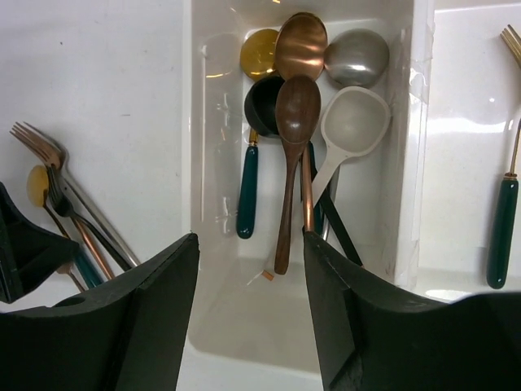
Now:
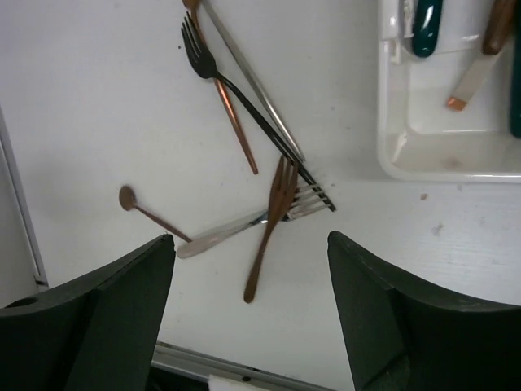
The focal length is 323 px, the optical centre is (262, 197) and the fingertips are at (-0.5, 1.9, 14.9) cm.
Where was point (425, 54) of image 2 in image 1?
[245, 236]
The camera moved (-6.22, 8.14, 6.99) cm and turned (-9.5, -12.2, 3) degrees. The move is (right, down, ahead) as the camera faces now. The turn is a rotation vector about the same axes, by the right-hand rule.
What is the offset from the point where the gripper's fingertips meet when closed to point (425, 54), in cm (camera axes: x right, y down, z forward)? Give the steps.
Match in image 1: (245, 236)
Lens distortion: small
With the camera's turn undone = (245, 236) rotated by (9.5, 12.2, -3) degrees = (315, 181)
Disparity in y = 181 - 54 = 127 px
Pixels from centre = 181 - 197 = -16 px
Depth = (focal length * move down - pixels from centre * move ahead) / disparity = (323 * 8.14 - (-16) * 6.99) / 127 = (2629.22 - (-111.84)) / 127 = 2741.06 / 127 = 21.6 cm
Right of the camera: about 11.1 cm
Down from the camera: about -9.7 cm
From the fingertips = (right, down, depth) - fingertips = (11.1, -9.7, 21.6) - (-0.5, 1.9, 14.9) = (11.6, -11.6, 6.7) cm
Between the fingers? no
